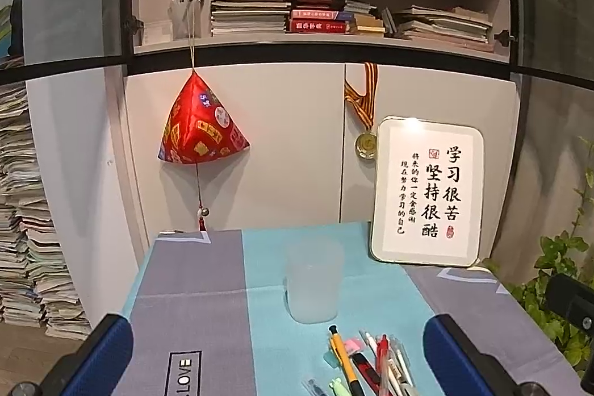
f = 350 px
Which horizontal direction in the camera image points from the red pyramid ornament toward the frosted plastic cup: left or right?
right
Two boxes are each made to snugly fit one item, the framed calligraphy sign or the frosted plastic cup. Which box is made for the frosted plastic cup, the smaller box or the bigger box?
the smaller box
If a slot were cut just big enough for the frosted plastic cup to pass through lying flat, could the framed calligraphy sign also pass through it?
no
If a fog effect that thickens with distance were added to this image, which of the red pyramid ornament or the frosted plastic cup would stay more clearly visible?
the frosted plastic cup
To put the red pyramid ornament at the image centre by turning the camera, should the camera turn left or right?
left
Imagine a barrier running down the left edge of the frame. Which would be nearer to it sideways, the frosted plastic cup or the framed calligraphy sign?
the frosted plastic cup
